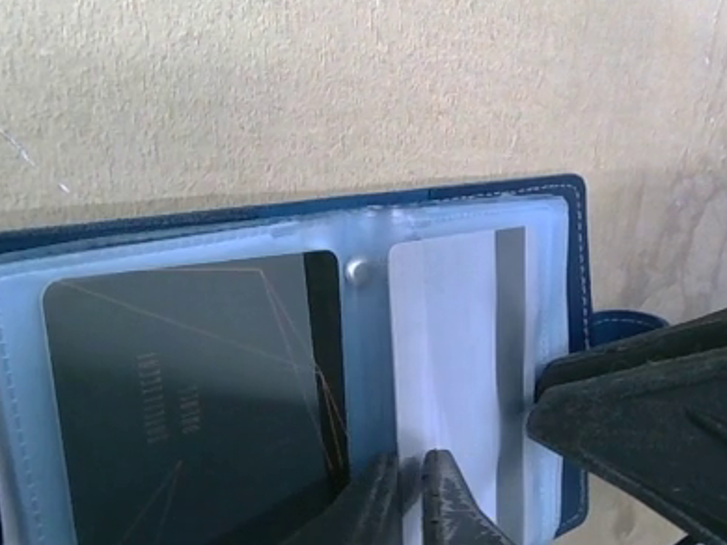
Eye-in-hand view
**In the actual world, the spot at (x=468, y=404) is how far from the spot at (x=209, y=2)? (in cm) A rough figure will do. Just the number.**
9

**Is the spot at (x=461, y=407) more than 10 cm from where the picture was taken? (Y/N)**
Y

**What's the camera depth reading for the spot at (x=468, y=404)? (in cm) A rough figure will do. Just the number.**
16

**depth of the spot at (x=500, y=105)
(in cm) A rough figure will do. Just the number.**
18

**Please tell me the depth of the spot at (x=127, y=144) as seen from the camera. (in cm) A rough figure will do. Just the number.**
12

**Between the spot at (x=500, y=105) and the spot at (x=375, y=463), what's the distance? (in cm) A rough figure will do. Just the number.**
9

**The spot at (x=209, y=2) vs the spot at (x=617, y=53): is the first one farther from the camera? (Y/N)**
N

